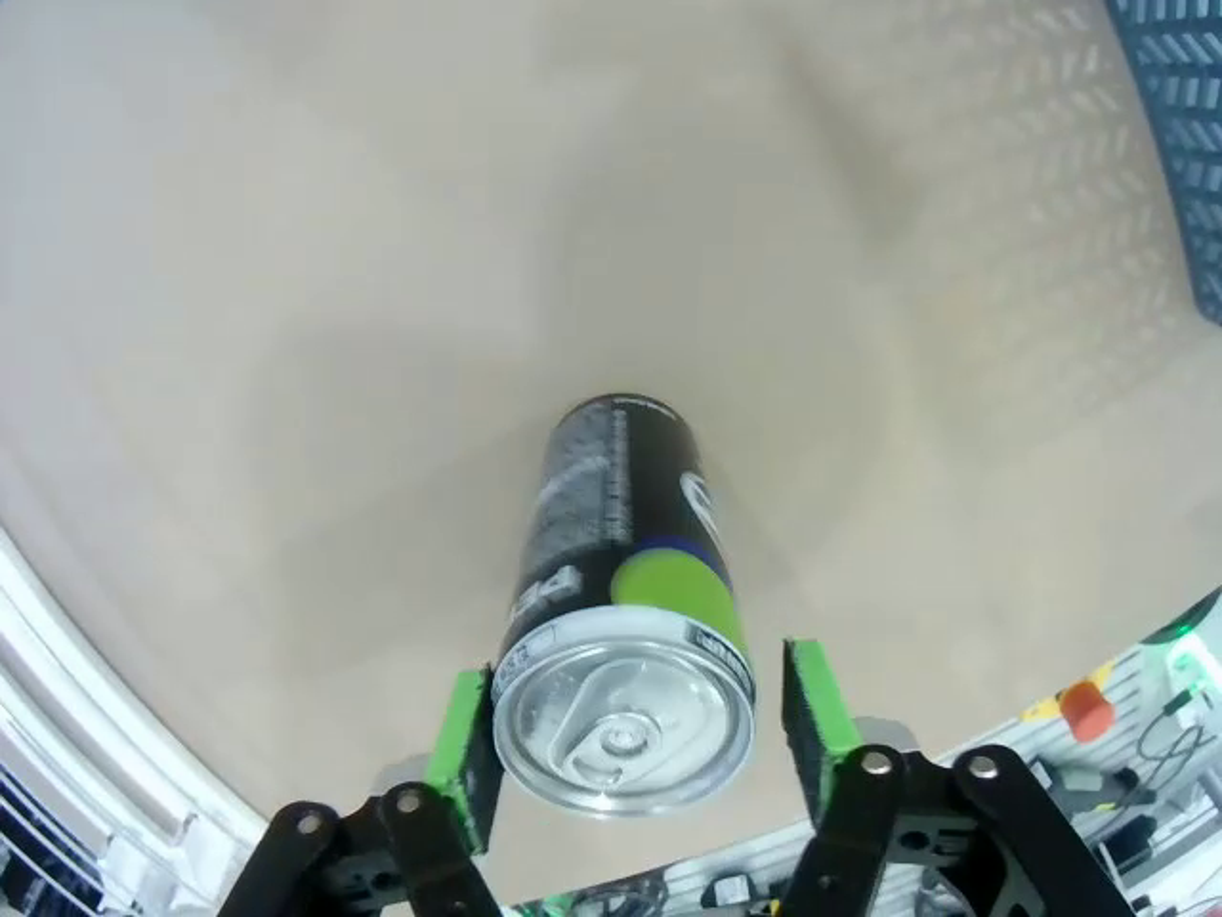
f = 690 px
Prompt: Can you estimate how wide the can at (621, 682) actually is? Give it in cm.
Response: 4.4

Prompt: Where along the depth axis is the can at (621, 682), counting from the camera? Give it in cm.
Response: 11.9

